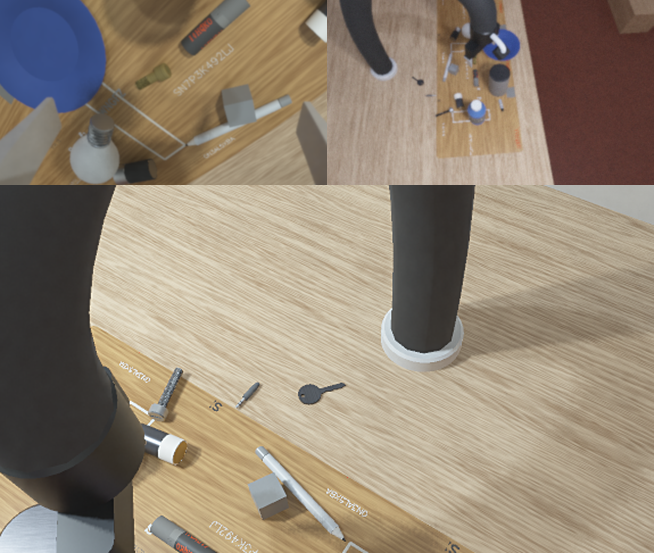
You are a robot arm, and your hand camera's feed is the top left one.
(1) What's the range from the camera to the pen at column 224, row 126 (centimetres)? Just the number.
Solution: 28.4
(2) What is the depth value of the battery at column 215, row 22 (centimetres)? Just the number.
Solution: 21.4
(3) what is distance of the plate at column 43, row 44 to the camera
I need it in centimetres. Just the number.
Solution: 25.6
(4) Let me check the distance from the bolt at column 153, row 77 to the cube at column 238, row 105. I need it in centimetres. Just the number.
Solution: 8.3
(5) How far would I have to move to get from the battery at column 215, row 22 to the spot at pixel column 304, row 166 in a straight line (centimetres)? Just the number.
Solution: 23.7
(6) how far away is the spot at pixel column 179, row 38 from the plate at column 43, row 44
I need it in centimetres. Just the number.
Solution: 13.6
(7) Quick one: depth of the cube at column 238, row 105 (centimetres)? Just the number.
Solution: 24.5
